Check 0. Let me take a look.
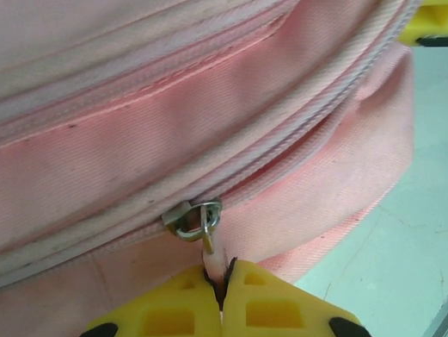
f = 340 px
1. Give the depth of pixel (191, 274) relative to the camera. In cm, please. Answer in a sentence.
Pixel (191, 274) has a depth from the camera of 8.5 centimeters.
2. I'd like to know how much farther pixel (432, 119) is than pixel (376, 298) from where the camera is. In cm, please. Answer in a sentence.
Along the optical axis, pixel (432, 119) is offset behind pixel (376, 298) by 6.2 centimeters.
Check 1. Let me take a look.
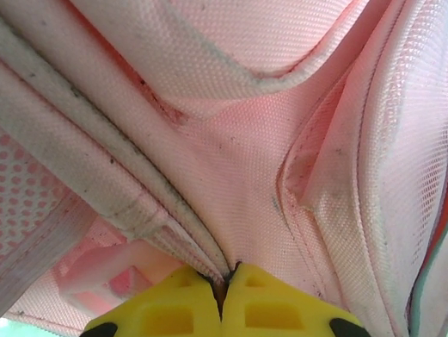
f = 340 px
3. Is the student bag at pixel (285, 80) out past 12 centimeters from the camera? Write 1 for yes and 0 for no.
0
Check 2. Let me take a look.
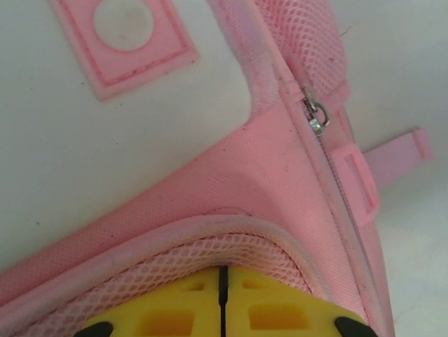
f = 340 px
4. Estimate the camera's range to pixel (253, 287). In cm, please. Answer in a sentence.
The distance from the camera to pixel (253, 287) is 8.0 centimeters.
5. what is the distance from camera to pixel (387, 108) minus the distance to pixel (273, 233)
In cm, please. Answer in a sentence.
From the camera, pixel (387, 108) is more distant than pixel (273, 233) by 15.8 centimeters.
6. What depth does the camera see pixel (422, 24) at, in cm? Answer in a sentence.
The depth of pixel (422, 24) is 25.8 centimeters.
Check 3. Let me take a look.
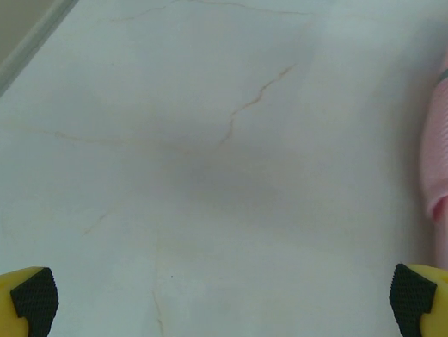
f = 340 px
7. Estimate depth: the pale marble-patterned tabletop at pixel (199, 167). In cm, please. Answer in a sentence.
Along the camera's viewing axis, the pale marble-patterned tabletop at pixel (199, 167) is 24.5 centimeters out.
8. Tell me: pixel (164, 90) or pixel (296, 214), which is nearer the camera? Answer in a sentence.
From the camera's viewpoint, the closer of pixel (164, 90) and pixel (296, 214) is pixel (296, 214).
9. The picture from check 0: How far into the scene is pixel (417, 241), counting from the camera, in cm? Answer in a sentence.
The estimated depth of pixel (417, 241) from the camera is 28.6 centimeters.
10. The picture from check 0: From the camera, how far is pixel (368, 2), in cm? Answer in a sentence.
The distance between the lens and pixel (368, 2) is 7.9 centimeters.
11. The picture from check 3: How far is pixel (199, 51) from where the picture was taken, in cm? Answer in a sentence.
Pixel (199, 51) appears at a camera distance of 28.5 centimeters.
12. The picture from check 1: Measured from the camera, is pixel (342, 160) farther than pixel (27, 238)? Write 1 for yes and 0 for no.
1
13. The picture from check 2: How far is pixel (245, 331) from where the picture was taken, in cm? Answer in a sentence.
Along the camera's viewing axis, pixel (245, 331) is 6.1 centimeters out.
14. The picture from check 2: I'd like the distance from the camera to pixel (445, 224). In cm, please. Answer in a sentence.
Pixel (445, 224) appears at a camera distance of 28.0 centimeters.
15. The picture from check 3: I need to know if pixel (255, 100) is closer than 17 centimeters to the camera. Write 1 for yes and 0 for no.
0
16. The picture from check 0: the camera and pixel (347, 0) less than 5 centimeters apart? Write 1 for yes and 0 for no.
0
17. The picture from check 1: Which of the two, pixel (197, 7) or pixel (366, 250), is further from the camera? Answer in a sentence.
Seen from the camera, of pixel (197, 7) and pixel (366, 250) the further one is pixel (366, 250).
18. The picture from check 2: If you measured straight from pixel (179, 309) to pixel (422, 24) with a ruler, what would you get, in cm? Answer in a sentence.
A string stretched from pixel (179, 309) to pixel (422, 24) would measure 28.4 centimeters.
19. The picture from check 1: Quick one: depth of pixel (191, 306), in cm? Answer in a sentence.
In camera coordinates, pixel (191, 306) has a depth of 7.1 centimeters.
